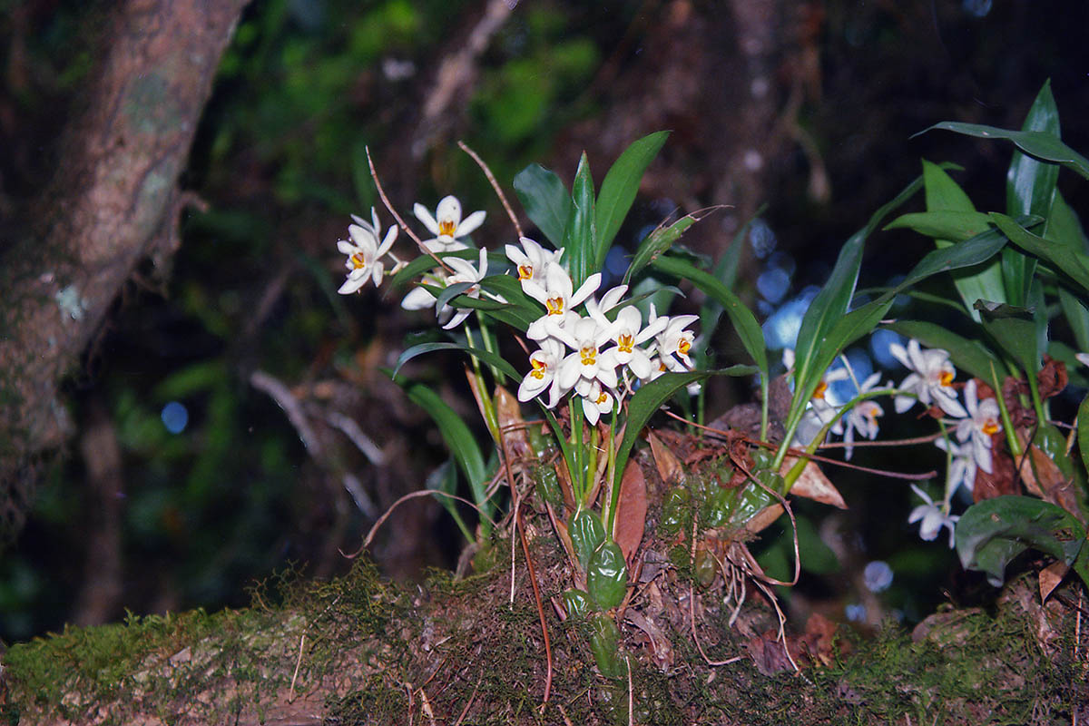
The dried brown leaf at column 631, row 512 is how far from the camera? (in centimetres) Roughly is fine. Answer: The depth is 45 cm.
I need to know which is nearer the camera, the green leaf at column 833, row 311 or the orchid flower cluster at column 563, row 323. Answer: Should be the orchid flower cluster.
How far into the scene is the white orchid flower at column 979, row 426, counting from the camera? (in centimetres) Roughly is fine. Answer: It's 52 cm away.
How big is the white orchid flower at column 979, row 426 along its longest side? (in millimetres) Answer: 57 mm.
